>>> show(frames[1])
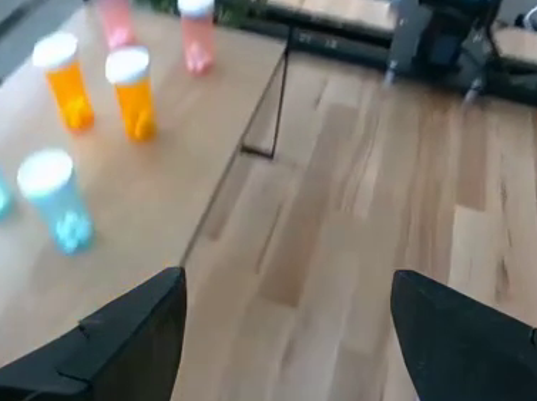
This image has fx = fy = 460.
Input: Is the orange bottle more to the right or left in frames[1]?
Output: left
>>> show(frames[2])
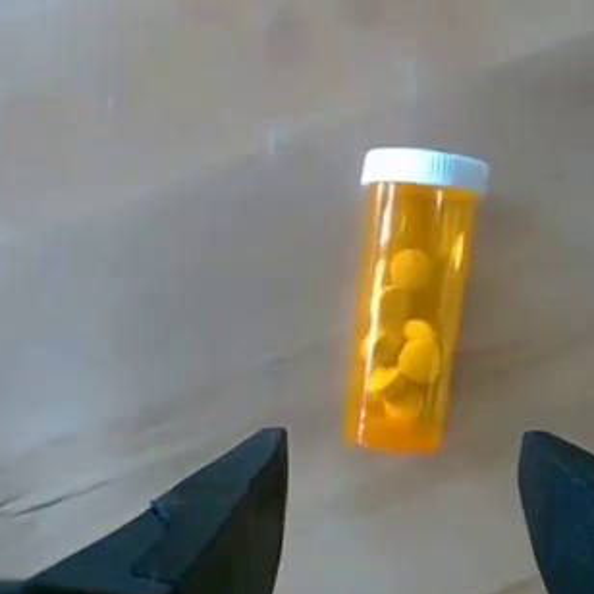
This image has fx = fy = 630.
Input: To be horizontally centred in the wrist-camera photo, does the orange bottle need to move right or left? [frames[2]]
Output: left
